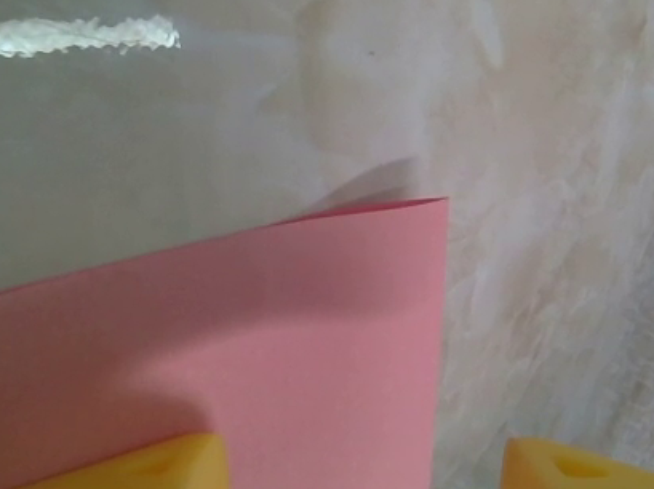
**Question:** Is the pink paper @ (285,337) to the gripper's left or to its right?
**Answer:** left

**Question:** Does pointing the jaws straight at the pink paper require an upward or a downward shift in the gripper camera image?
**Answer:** up

